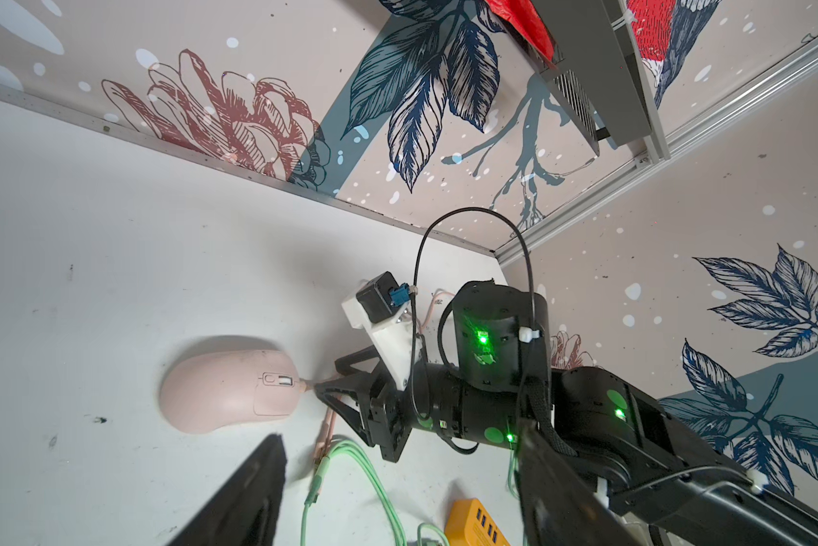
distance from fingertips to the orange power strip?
The fingertips are 0.371 metres from the orange power strip.

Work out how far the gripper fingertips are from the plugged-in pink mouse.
The plugged-in pink mouse is 0.249 metres away.

